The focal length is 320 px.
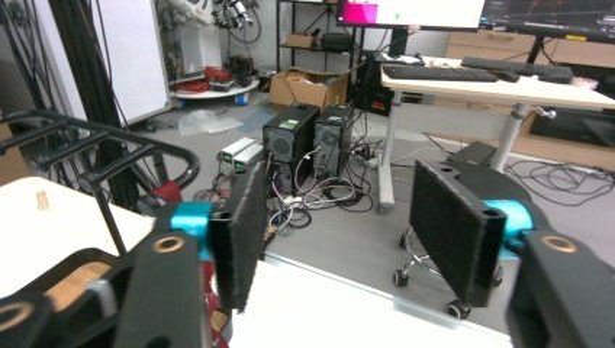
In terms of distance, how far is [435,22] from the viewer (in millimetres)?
1383

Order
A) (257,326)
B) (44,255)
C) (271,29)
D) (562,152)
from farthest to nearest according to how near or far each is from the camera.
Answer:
1. (271,29)
2. (562,152)
3. (44,255)
4. (257,326)

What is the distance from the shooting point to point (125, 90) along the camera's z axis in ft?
6.474

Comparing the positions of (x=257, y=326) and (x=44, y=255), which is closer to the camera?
(x=257, y=326)

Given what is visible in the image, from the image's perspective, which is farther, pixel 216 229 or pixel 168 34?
pixel 168 34

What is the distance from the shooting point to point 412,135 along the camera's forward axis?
2448mm

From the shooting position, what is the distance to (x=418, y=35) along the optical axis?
2.428 meters

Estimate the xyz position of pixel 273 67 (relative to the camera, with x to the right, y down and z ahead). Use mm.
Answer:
(-353, -1112, 3300)

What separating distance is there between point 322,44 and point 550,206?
2.110 m

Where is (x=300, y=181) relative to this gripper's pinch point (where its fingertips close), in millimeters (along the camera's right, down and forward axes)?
(-42, 38, 1570)

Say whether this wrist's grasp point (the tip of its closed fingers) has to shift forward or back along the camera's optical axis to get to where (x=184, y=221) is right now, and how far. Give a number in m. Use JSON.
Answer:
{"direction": "back", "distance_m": 0.036}

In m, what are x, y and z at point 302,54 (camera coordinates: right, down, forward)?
(-0.047, -1.200, 3.169)

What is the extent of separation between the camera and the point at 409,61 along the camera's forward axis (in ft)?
4.698

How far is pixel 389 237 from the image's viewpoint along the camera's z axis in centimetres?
140.4

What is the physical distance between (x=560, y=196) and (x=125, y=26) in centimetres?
272.7

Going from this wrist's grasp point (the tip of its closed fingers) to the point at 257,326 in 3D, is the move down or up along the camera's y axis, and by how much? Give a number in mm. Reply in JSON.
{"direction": "down", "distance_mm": 144}

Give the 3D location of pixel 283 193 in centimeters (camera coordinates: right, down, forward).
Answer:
(-12.2, 10.4, 163.4)

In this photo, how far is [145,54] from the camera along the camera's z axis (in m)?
2.002

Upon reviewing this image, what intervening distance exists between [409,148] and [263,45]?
191.4 centimetres

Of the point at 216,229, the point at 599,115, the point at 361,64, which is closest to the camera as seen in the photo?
the point at 216,229

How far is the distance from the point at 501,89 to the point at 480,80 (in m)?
0.093

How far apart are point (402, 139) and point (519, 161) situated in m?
0.800

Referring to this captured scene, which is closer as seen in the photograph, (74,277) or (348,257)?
(74,277)

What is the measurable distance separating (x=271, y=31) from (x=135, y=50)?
1.537 m

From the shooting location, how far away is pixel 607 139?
199.8 centimetres

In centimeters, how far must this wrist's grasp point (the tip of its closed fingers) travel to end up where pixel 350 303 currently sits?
27.6

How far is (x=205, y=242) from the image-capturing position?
7.5 cm
